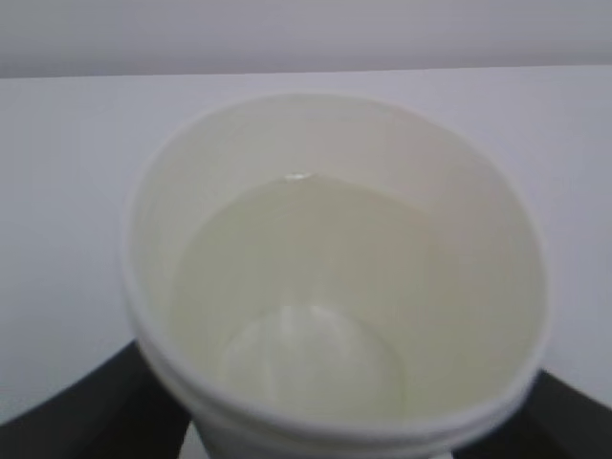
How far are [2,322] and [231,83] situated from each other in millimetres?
185

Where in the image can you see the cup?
[335, 277]

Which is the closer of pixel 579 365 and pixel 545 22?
pixel 579 365

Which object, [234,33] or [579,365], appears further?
[234,33]

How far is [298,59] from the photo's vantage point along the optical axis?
321mm

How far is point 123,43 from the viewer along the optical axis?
295 millimetres

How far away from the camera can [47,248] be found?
178mm

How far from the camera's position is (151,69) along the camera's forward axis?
0.31 m

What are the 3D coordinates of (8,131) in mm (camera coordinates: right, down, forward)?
(-147, -41, 235)

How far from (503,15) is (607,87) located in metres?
0.08

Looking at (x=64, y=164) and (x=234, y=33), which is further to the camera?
(x=234, y=33)

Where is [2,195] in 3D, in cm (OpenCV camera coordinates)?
(-12.7, -0.8, 19.9)

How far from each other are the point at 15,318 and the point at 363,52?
261 mm

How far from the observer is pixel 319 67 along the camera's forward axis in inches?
12.88

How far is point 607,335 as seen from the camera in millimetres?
164

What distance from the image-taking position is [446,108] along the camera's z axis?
0.923ft

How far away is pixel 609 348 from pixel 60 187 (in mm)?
220

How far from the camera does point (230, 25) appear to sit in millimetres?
297
